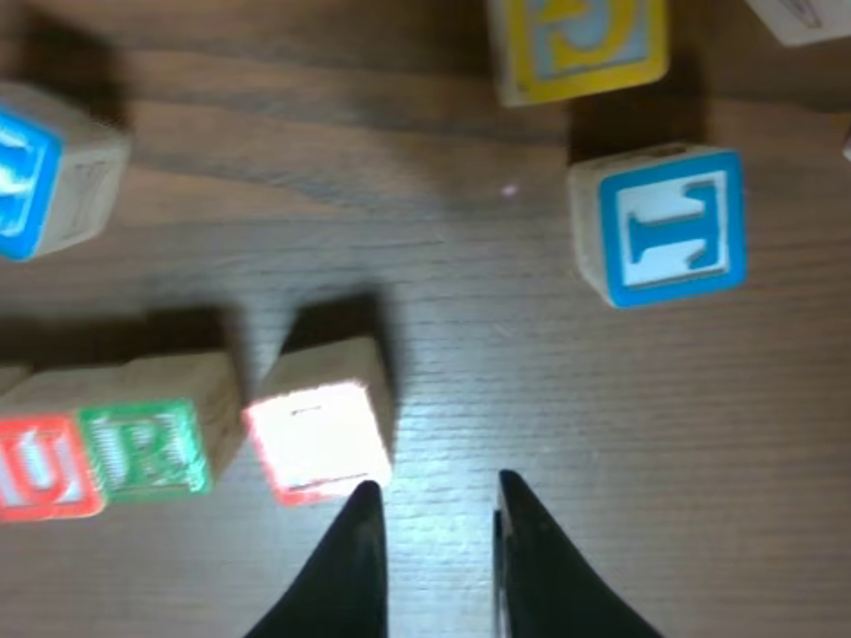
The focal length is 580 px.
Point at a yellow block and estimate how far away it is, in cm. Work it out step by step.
Pixel: (585, 45)
Edges: (509, 51), (667, 51)
Apparent size = 667 - 509 = 158 px
Actual size ≈ 3.1 cm
Depth = focal length · actual size / apparent size = 580 · 3.1 / 158 = 11.4 cm
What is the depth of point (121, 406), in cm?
14.1
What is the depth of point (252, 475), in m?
0.182
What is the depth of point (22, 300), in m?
0.164
